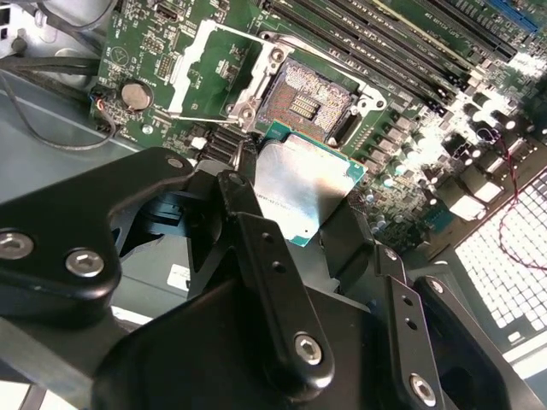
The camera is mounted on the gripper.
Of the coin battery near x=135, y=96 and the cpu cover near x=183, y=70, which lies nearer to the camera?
The cpu cover

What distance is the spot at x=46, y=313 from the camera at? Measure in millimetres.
57 millimetres

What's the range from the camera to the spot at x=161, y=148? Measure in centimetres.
10.9 centimetres

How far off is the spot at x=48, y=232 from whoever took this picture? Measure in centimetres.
6.3 centimetres

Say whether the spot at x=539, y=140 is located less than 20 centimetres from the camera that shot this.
No

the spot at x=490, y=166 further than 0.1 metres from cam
Yes

